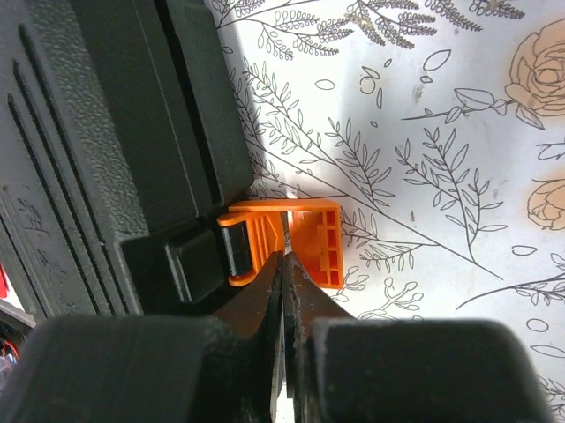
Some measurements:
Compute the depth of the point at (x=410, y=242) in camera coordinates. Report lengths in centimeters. 13.7 cm
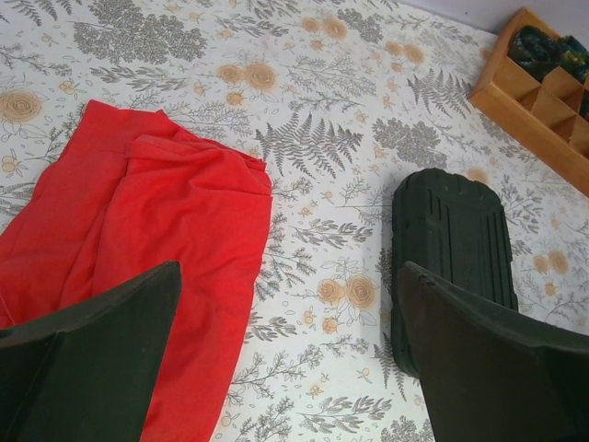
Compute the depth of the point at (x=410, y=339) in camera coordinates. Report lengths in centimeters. 13.6 cm
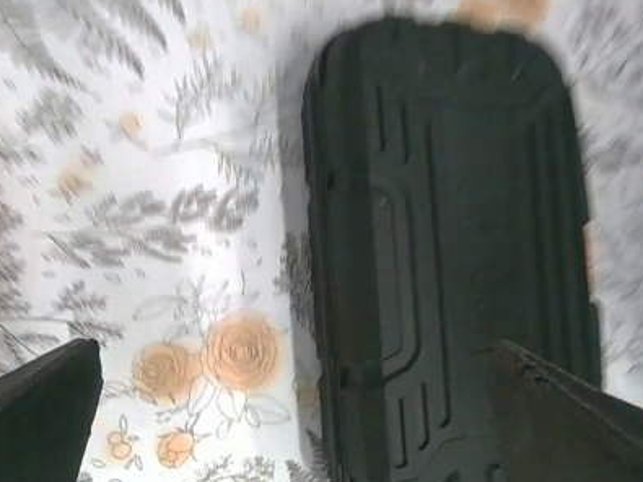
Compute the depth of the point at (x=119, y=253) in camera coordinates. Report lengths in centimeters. 30.4 cm
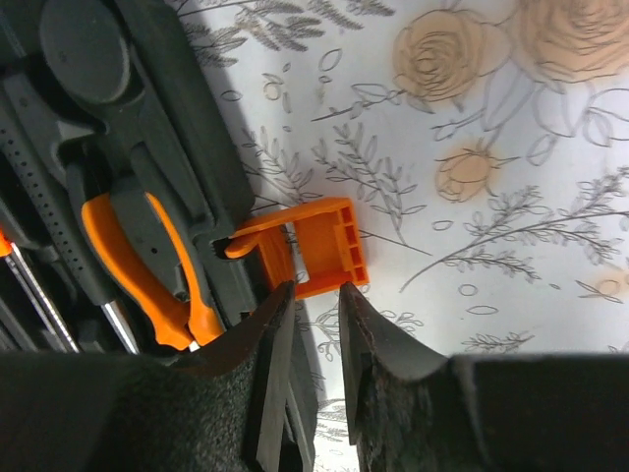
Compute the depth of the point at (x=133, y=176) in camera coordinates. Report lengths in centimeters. 15.1 cm
